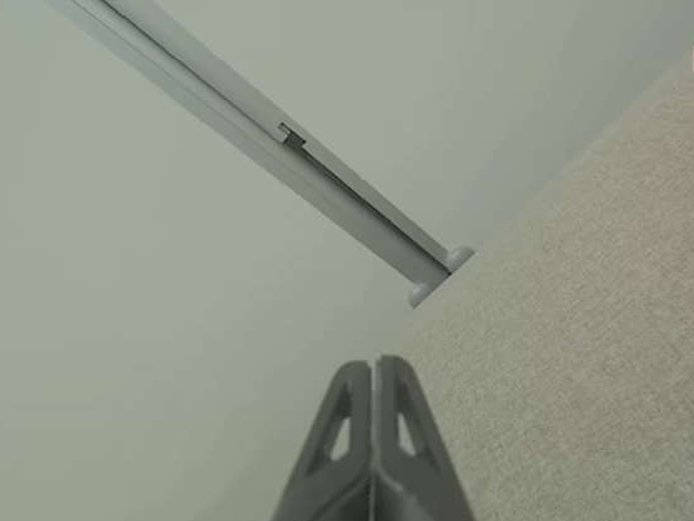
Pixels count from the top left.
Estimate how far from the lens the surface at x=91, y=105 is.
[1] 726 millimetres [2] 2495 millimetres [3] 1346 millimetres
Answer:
1
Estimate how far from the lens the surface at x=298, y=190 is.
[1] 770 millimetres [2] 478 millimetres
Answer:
1
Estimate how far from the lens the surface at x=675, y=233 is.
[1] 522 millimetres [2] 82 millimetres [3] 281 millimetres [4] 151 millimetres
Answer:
3
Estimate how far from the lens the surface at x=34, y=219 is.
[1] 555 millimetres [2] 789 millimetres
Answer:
2
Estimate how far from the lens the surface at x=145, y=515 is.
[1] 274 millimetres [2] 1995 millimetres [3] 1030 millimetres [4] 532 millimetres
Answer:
3
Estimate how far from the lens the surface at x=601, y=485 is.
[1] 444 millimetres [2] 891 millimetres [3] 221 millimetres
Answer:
3
